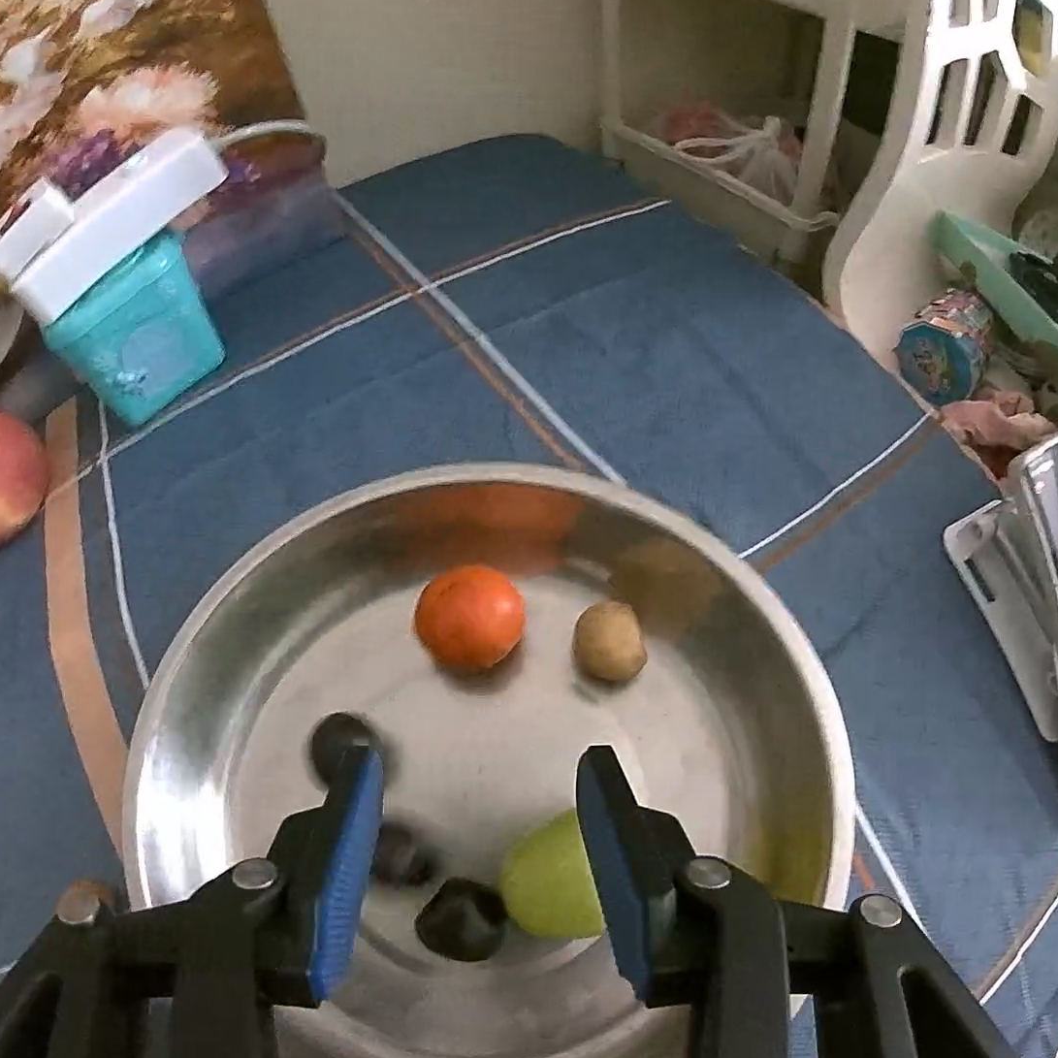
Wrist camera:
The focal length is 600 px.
> please estimate depth for the teal box at (138,331)
(in mm)
about 237 millimetres
> please estimate depth for the green fruit at (550,880)
(in mm)
about 151 millimetres
> please estimate depth for the steel bowl at (797,680)
(in mm)
about 166 millimetres
> please estimate depth for the brown kiwi at (608,641)
(in mm)
about 190 millimetres
> dist the brown kiwi at (608,641) to the steel bowl at (797,680)? (in mm)
about 63 millimetres
